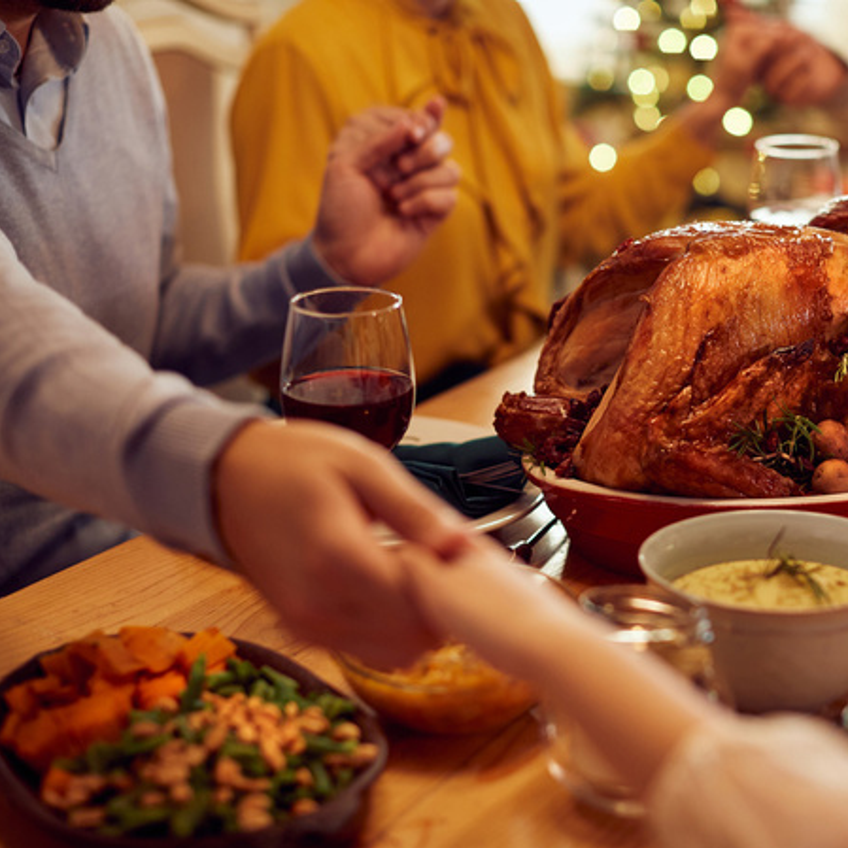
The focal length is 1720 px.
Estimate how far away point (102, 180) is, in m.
1.536
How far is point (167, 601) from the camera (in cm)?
116.9
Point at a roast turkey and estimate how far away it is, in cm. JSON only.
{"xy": [784, 346], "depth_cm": 121.9}
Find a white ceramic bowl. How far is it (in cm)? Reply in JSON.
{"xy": [784, 633], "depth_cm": 99.5}
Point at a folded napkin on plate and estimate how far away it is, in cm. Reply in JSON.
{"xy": [467, 473], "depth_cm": 123.5}
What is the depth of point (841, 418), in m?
1.223
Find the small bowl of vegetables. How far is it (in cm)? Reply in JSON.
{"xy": [178, 752], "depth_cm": 94.6}
